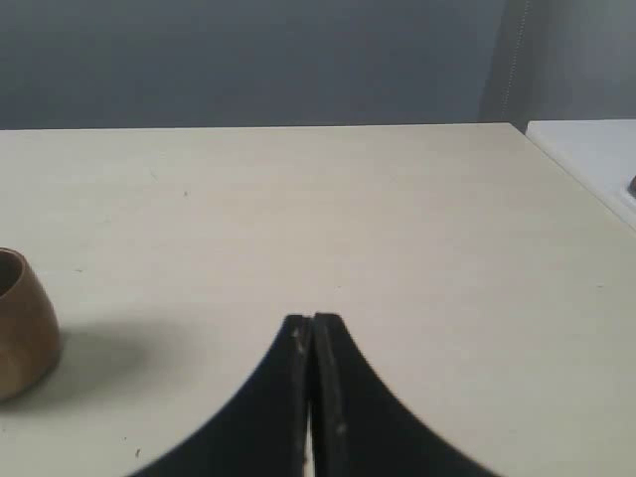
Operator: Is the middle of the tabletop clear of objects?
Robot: Yes, the middle of the tabletop is clear.
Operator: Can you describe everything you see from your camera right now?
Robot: I see a pale, mostly bare tabletop with a plain grey-blue background behind it. A brown, rounded container is partly in view at the left edge, casting a soft shadow. The dark tips of my gripper reach in from the bottom of the view.
Operator: What's the distance to the cup at 22,326 from the camera position in centimeters?
Robot: 28.7
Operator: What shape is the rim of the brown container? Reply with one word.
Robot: Round
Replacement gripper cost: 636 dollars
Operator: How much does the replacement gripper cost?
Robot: 636 dollars
